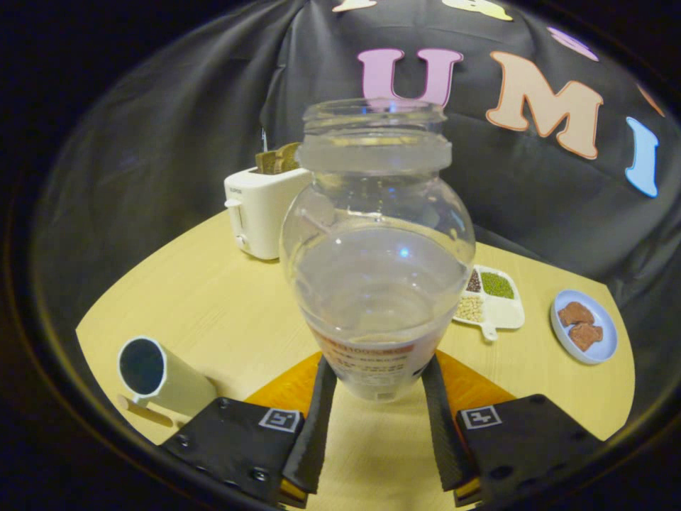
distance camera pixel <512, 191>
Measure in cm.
47.3 centimeters

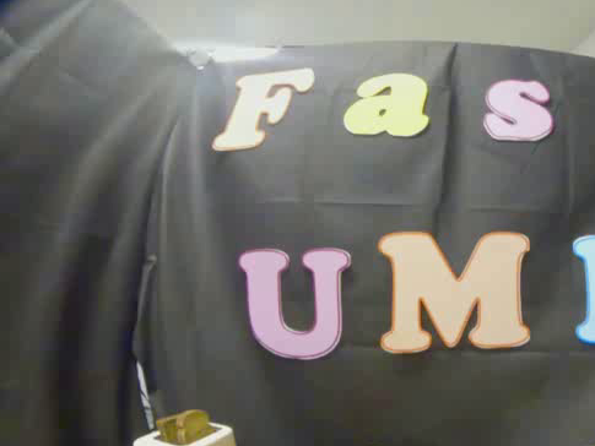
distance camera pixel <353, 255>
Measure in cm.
96.6 centimeters

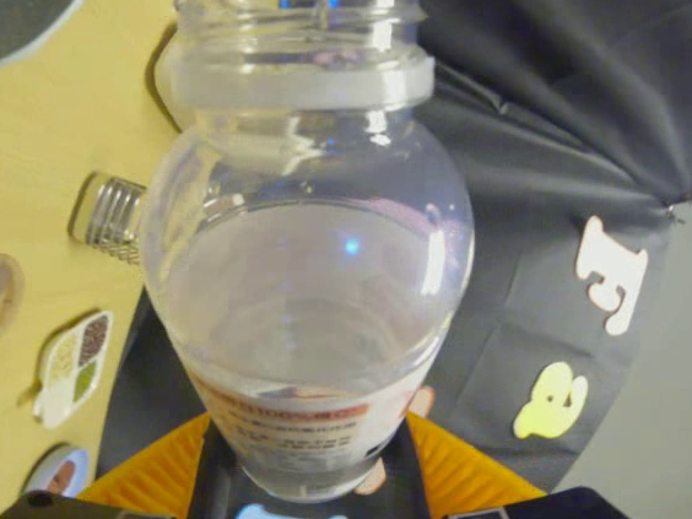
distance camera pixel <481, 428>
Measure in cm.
83.6 centimeters

